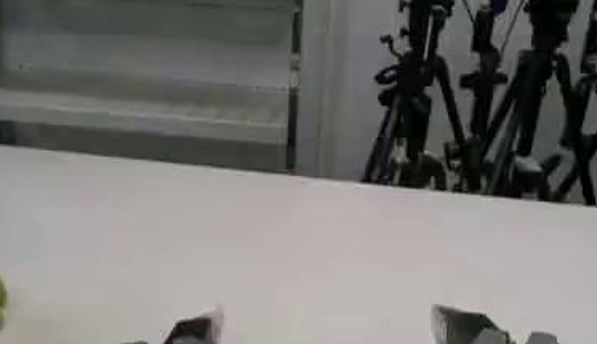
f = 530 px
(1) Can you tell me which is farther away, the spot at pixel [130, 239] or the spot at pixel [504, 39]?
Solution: the spot at pixel [504, 39]
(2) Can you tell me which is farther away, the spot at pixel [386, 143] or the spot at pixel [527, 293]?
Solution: the spot at pixel [386, 143]
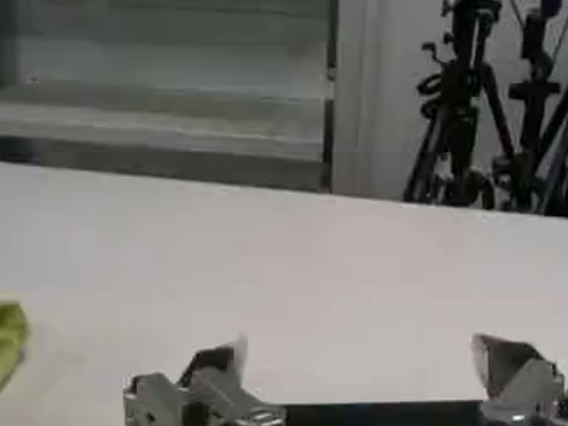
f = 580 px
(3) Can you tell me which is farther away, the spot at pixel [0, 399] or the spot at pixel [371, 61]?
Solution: the spot at pixel [371, 61]
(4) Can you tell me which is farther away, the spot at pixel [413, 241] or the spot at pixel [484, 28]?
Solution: the spot at pixel [484, 28]
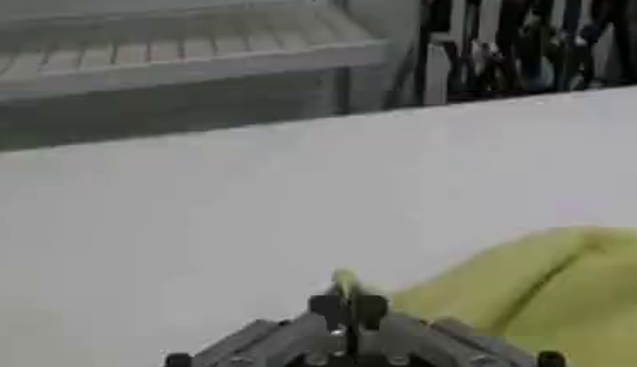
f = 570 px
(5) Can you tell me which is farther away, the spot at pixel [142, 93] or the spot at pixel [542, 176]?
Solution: the spot at pixel [142, 93]
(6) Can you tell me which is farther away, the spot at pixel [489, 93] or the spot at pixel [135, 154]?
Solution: the spot at pixel [489, 93]
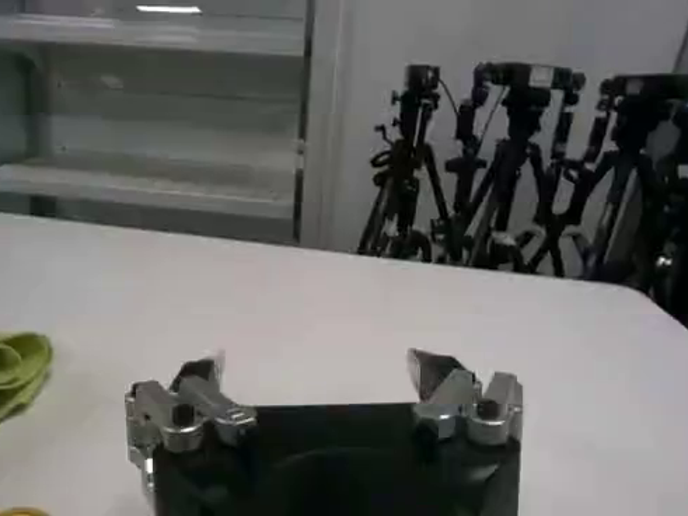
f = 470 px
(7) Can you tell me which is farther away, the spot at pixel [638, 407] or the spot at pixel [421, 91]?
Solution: the spot at pixel [421, 91]
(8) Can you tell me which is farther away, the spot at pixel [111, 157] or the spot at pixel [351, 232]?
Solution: the spot at pixel [351, 232]
